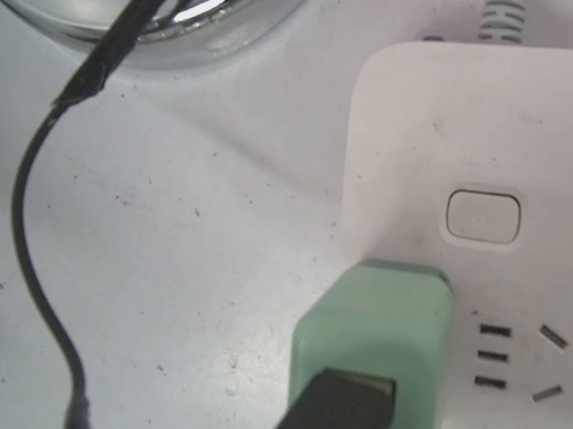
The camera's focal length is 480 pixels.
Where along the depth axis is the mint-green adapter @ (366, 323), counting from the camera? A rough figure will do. 8 centimetres
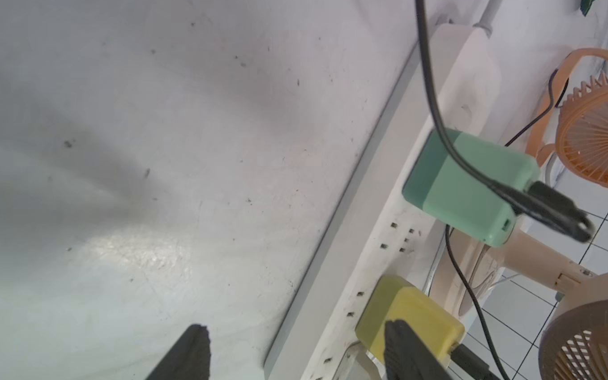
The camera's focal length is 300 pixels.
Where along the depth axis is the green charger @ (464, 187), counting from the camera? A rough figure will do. 17 centimetres
